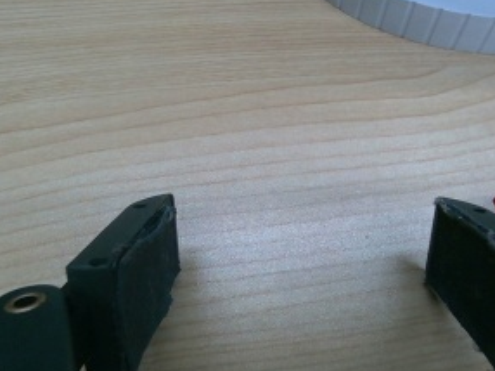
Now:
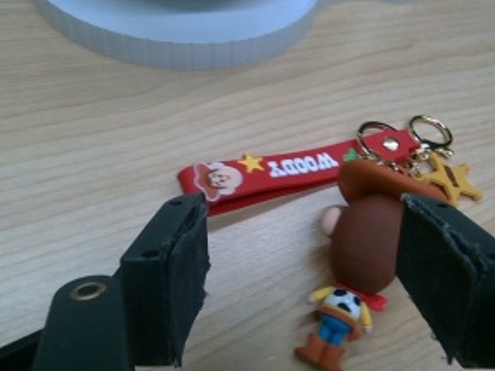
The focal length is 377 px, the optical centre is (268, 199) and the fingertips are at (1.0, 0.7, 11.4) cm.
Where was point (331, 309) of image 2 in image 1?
out of view
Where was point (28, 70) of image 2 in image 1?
[291, 36]
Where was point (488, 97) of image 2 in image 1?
out of view
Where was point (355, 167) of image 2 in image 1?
out of view
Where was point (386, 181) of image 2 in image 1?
out of view
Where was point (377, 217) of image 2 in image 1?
out of view
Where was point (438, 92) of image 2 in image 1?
out of view
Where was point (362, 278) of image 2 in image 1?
out of view
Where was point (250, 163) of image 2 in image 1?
out of view
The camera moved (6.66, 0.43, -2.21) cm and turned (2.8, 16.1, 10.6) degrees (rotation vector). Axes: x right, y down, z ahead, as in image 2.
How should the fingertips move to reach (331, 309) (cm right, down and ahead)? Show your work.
Same point in image 1: out of view, so can't triangulate
Estimated depth ≈ 12.4 cm
Right of the camera = (x - centre x) · depth / focal length = (331 - 268) · 12.4 / 377 = 2.1 cm
Down from the camera = (y - centre y) · depth / focal length = (309 - 199) · 12.4 / 377 = 3.6 cm
Offset = (right, down, depth) - fingertips = (2.1, 3.6, 12.4) - (1.0, 0.7, 11.4) = (1.1, 2.9, 1.0) cm
Between the fingers? no
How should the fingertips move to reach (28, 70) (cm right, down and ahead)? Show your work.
Same point in image 1: (291, 36)
Lens distortion: small
Without the rotation = (291, 36) rotated by (-2.8, -16.1, -10.6) degrees = (155, 61)
Shift in x = 155 - 28 = 127 px
Pixels from centre = 155 - 268 = -113 px
Depth = (focal length · move right - pixels from centre · move ahead) / shift = (377 · 6.66 - (-113) · (-2.21)) / 127 = (2510.82 - 249.73) / 127 = 2261.09 / 127 = 17.8 cm
Right of the camera ≈ -11.5 cm
Down from the camera ≈ -6.2 cm
Offset = (right, down, depth) - fingertips = (-11.5, -6.2, 17.8) - (1.0, 0.7, 11.4) = (-12.5, -6.9, 6.4) cm
Between the fingers? no
